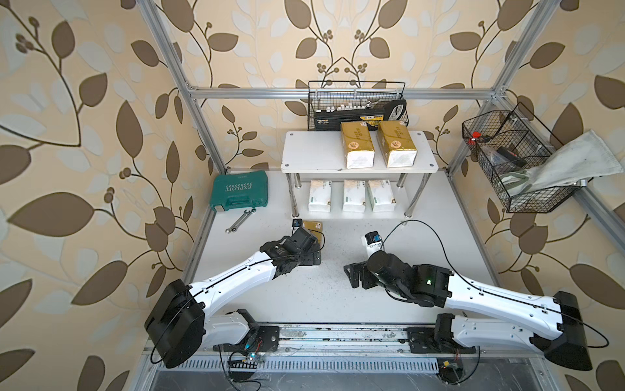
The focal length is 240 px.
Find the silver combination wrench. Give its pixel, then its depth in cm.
(232, 229), 101.2 cm
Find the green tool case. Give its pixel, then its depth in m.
(248, 189), 1.088 m
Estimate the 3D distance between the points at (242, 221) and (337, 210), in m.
0.41
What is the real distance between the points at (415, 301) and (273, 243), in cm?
35.5
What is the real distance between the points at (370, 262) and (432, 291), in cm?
13.9
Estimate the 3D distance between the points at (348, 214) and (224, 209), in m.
0.54
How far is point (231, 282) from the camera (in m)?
0.48
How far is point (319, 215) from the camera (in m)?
0.98
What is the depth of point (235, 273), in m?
0.50
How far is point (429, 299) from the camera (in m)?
0.50
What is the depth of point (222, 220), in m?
1.05
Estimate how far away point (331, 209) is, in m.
0.99
